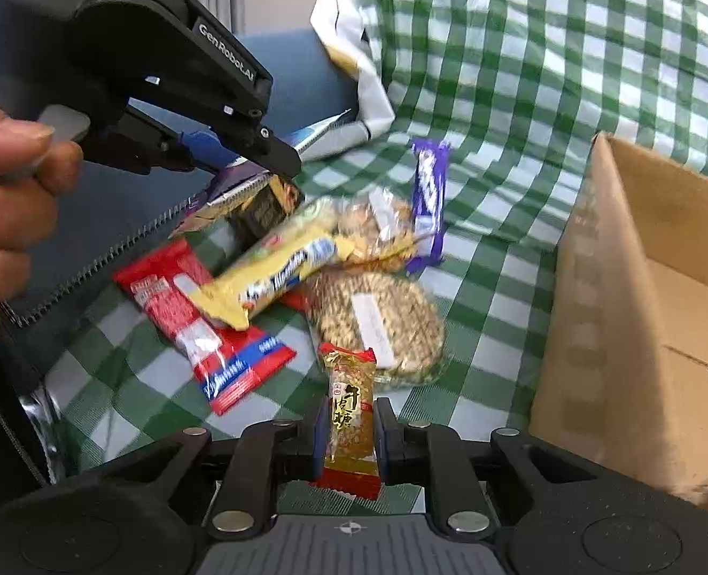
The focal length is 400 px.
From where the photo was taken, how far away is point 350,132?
1.496ft

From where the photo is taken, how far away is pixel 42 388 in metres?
0.201

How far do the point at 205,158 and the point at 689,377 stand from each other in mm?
344

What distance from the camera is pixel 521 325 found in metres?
0.287

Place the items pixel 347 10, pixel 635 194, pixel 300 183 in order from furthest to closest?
pixel 347 10, pixel 300 183, pixel 635 194

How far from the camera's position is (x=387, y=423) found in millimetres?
104

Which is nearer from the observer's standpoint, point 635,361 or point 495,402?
point 635,361

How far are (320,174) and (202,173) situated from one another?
15.3cm

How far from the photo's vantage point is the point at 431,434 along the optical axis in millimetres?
89

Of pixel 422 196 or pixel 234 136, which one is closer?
pixel 234 136

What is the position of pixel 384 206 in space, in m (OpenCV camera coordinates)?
(0.024, -0.063, 0.304)

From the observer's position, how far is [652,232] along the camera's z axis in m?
0.304

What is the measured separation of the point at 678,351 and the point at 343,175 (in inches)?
15.23

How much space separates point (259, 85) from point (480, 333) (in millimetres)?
220

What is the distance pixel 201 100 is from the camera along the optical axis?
0.133m

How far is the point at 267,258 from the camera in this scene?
25.1 cm

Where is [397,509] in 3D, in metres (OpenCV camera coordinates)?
(0.022, 0.111, 0.177)
